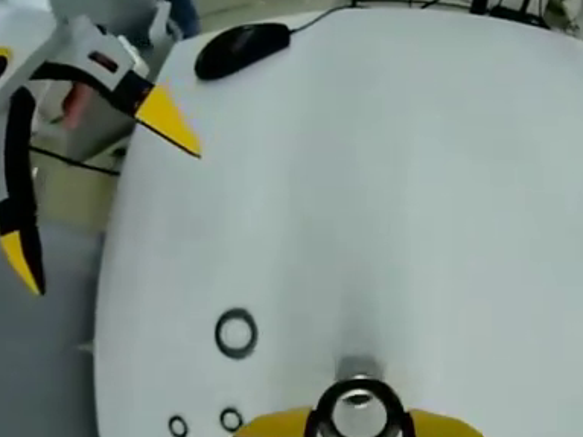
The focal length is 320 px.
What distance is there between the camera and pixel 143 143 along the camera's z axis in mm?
318

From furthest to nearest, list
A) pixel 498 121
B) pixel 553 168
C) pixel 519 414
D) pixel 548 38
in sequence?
pixel 548 38
pixel 498 121
pixel 553 168
pixel 519 414

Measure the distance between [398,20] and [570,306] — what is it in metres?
0.351

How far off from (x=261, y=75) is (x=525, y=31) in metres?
0.341

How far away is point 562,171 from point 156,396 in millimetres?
391

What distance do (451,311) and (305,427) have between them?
0.149 meters

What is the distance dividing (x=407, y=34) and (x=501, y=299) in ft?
0.971

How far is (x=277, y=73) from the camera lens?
31.3cm

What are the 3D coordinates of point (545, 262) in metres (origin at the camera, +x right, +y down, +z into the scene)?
(0.187, 0.026, 0.185)

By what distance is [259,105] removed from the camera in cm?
29.8

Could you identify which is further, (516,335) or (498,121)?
(498,121)

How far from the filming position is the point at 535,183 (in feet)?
0.694

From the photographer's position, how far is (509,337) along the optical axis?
17.2 cm

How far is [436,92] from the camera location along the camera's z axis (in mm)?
266

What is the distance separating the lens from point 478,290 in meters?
0.190

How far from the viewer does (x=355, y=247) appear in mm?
222

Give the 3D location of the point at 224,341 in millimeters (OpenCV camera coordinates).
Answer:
(-50, 85, 215)

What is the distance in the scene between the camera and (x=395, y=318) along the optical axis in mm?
196

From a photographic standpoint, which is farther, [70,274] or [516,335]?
[70,274]

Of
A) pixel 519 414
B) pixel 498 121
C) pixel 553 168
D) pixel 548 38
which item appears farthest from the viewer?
pixel 548 38

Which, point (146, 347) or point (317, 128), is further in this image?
point (317, 128)

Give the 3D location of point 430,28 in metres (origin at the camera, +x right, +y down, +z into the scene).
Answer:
(0.147, -0.232, 0.308)

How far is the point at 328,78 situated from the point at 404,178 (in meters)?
0.134
